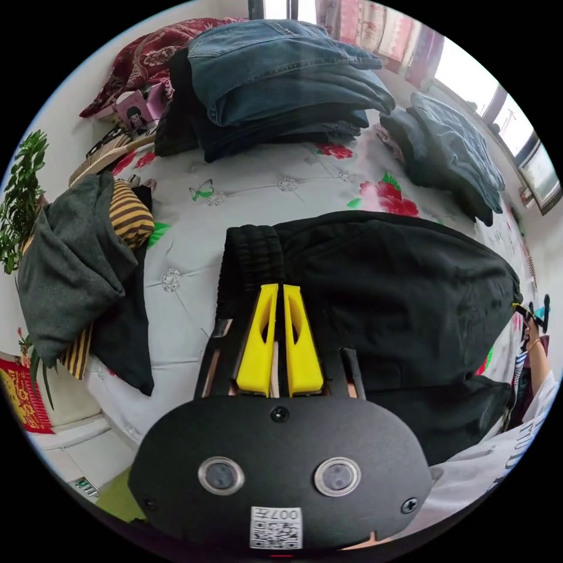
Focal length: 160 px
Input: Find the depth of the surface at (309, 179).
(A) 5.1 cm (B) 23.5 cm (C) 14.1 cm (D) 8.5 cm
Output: (B) 23.5 cm
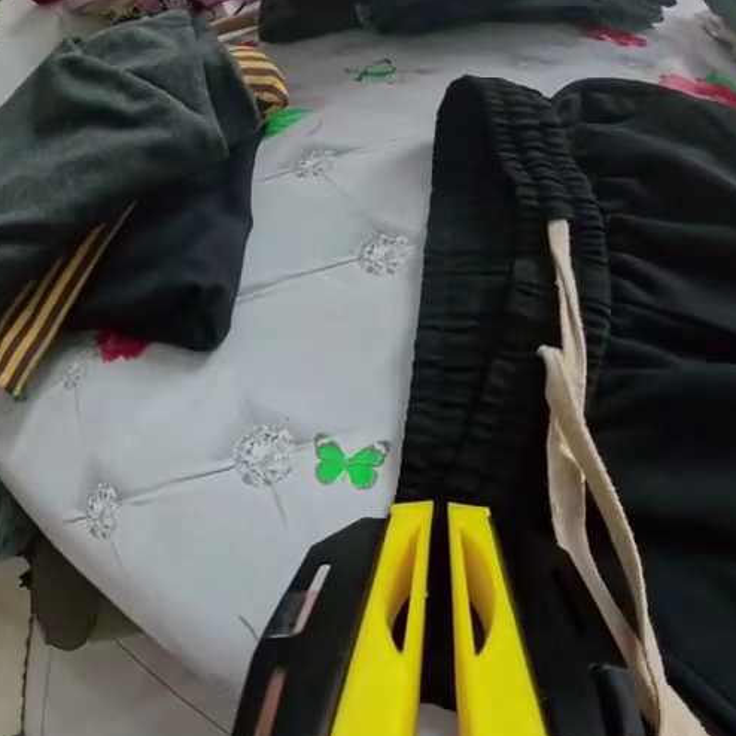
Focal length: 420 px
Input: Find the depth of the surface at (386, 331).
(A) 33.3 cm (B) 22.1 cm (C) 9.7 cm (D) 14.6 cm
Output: (B) 22.1 cm
